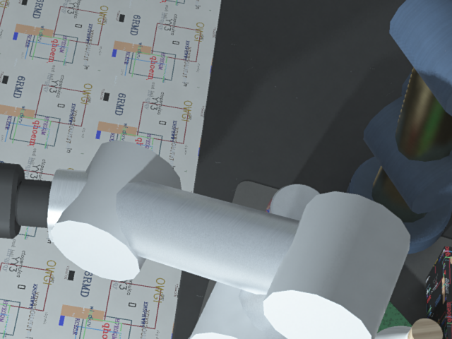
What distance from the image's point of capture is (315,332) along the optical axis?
1236mm

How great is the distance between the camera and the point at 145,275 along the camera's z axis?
2.408 m

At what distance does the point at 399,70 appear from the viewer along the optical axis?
1817 millimetres

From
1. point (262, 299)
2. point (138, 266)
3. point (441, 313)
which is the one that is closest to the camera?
point (262, 299)

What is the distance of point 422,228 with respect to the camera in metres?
1.645

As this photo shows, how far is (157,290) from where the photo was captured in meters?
2.395

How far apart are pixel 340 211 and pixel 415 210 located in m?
0.350

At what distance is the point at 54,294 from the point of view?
236.3 cm

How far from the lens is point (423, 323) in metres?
1.262

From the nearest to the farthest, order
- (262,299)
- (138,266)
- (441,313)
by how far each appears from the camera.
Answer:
1. (262,299)
2. (138,266)
3. (441,313)

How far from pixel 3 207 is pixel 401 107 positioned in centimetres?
47.0

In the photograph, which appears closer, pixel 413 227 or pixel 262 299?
pixel 262 299

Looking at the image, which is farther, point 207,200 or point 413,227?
point 413,227

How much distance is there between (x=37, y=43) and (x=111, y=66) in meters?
0.154

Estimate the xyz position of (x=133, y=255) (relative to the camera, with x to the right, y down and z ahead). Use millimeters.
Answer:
(-99, 92, 1428)

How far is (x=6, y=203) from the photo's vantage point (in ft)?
4.815

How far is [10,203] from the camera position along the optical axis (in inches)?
57.77

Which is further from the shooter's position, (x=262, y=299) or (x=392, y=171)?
(x=392, y=171)

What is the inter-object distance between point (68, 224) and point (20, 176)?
0.094m

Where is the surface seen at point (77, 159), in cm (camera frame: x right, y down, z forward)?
(-28.0, -1.9, 251.8)

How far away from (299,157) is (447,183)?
0.786ft

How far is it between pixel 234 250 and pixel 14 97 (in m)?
1.358

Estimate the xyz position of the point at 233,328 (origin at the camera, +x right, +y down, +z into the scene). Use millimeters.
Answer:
(7, 156, 1316)
